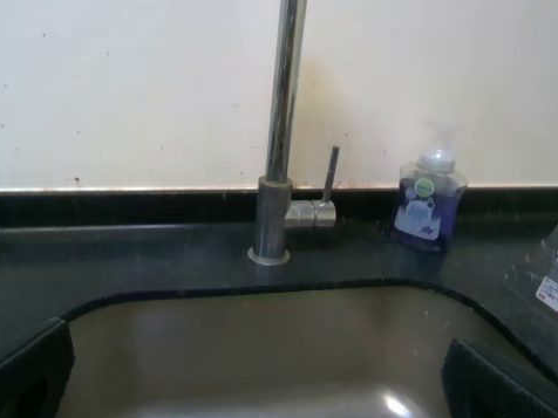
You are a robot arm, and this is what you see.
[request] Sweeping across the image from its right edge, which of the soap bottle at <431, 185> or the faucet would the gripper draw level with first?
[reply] The soap bottle
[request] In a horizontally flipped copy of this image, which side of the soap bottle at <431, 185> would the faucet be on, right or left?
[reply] Right
